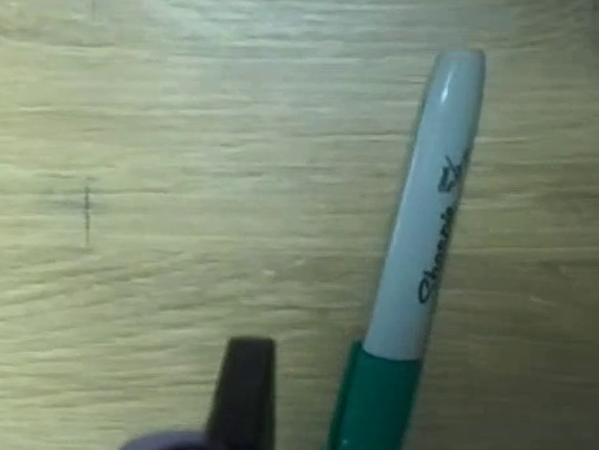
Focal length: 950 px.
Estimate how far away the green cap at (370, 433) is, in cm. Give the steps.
Real span: about 2.1 cm
Endpoints: (332, 422), (401, 442)
Span in the image = sqrt((401 - 332)^2 + (442 - 422)^2) = 72 px
Depth = focal length * real span / span in the image = 950 * 2.1 / 72 = 27.7 cm
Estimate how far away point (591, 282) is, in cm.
27.9
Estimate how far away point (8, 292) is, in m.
0.28
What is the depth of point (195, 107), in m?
0.27
